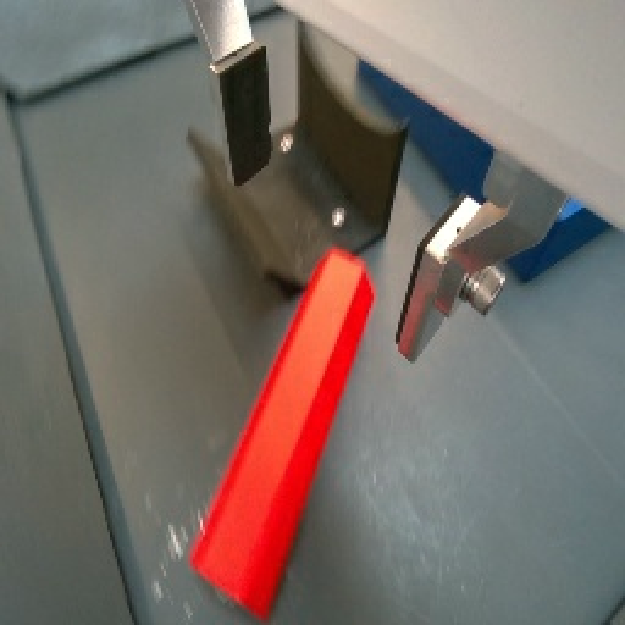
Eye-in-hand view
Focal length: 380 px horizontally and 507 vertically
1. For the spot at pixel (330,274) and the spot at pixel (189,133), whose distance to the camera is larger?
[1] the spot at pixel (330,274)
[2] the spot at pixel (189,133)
2
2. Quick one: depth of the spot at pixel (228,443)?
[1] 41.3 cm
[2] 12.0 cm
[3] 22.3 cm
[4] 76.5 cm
3
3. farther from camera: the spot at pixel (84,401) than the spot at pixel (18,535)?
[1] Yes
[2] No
1
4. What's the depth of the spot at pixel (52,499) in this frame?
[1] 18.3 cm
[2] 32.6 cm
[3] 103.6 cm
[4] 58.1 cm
1
